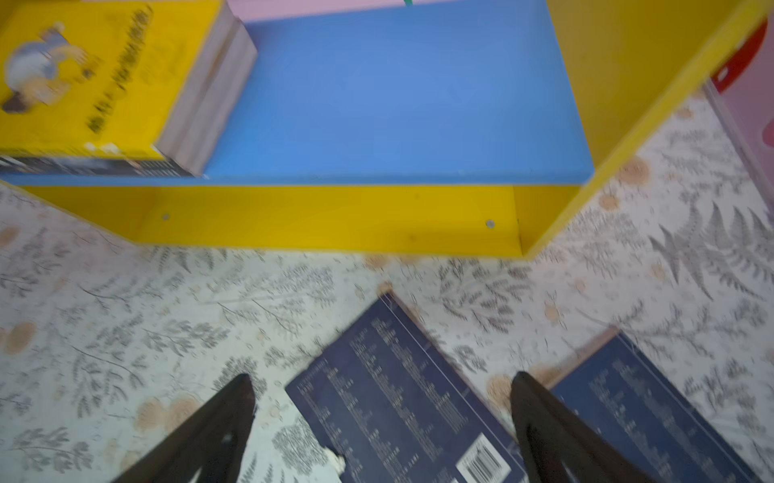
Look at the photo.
Q: The barcode at [482, 467] is on the left or the right of the end effector?
A: right
Q: Calculate the tool-frame translation, excluding approach, that aligns the gripper with the yellow cartoon-cover book. Measure in cm. A rough figure will do. Leave out the unit. Positive means right and down.
A: [-22, -11]
Q: Point the gripper at the barcode at [482, 467]: going by the camera picture, up or down?
A: down
Q: how far forward along the gripper's pointing direction is the yellow cartoon-cover book relative to the finger tips
Measure in cm. A rough figure will do. Leave out the unit.
A: 19
Q: In gripper-forward terms, how far away is the barcode at [482, 467] from the tips, in cm? A rough figure will do. Leave out the unit.
A: 6
